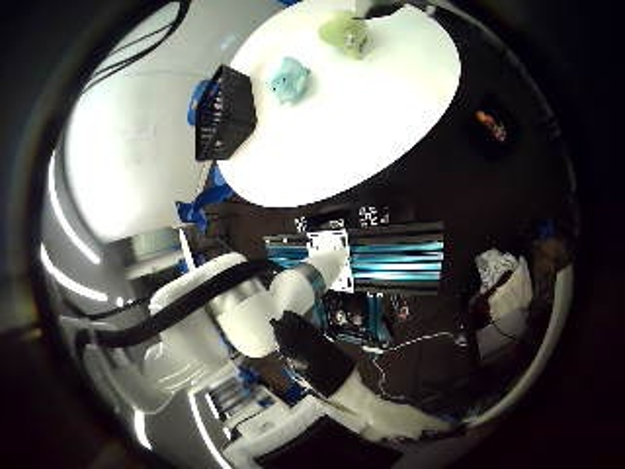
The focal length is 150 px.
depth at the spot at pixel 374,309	42.2 centimetres
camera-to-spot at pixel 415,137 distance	19.6 centimetres
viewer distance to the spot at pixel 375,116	22.4 centimetres
